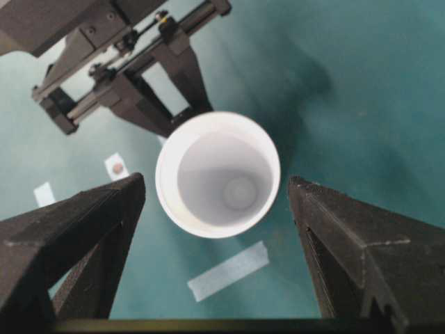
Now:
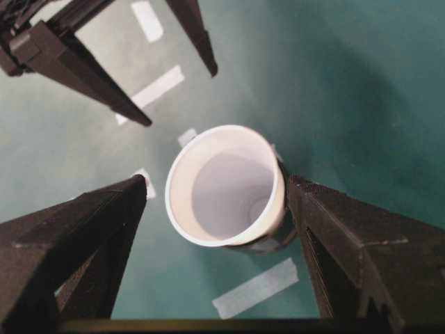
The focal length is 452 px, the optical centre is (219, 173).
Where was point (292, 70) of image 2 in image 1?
[264, 59]
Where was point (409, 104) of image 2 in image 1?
[375, 95]
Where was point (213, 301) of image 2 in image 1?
[188, 283]
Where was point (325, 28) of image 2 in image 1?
[296, 18]
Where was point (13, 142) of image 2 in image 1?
out of view
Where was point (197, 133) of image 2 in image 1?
hidden
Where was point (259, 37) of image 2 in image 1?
[232, 24]
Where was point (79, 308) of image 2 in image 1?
on the gripper
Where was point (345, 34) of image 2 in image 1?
[315, 25]
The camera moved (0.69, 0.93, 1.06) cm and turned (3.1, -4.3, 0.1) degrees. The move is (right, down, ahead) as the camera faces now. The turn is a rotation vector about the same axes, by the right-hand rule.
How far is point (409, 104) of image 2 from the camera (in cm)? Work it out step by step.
Same point in image 1: (375, 95)
Lens distortion: small
Without the rotation = (375, 95) rotated by (-3.1, 4.3, -0.1) degrees = (413, 118)
Shift in y = 118 - 104 = 14 px
Pixels from centre = 118 - 173 = -55 px
Depth = (focal length · move down - pixels from centre · move ahead) / shift = (452 · 0.93 - (-55) · 1.06) / 14 = (420.36 - (-58.3)) / 14 = 478.66 / 14 = 34.2 cm
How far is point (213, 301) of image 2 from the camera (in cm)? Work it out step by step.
Same point in image 1: (188, 283)
Lens distortion: small
Without the rotation = (188, 283) rotated by (-3.1, 4.3, -0.1) degrees = (222, 309)
Shift in x = 222 - 213 = 9 px, too small to triangulate
Depth ≈ 36.1 cm
